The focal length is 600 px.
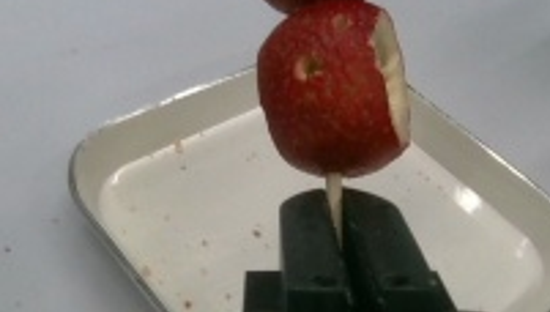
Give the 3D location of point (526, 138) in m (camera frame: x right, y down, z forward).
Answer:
(0.121, -0.008, 0.286)

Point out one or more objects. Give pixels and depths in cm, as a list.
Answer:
- lowest fruit (329,83): 8.8 cm
- tray (513,217): 23.9 cm

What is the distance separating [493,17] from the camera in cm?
36.2

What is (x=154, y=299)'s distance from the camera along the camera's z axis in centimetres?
17.1

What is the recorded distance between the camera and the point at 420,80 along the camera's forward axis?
0.305 metres

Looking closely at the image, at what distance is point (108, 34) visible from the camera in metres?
0.286

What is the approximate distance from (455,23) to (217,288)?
23.1 cm

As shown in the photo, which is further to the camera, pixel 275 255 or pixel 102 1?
pixel 102 1

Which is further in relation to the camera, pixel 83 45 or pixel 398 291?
pixel 83 45

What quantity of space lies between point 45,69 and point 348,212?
204 mm

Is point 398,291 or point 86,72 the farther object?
point 86,72

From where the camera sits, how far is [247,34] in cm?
30.6

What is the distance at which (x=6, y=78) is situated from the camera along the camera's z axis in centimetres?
25.4

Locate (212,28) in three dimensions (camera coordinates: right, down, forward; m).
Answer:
(-0.032, -0.063, 0.304)

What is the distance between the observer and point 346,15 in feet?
0.292

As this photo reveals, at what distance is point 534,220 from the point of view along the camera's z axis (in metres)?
0.234

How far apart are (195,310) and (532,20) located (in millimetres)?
288

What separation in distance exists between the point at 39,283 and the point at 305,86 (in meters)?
0.138
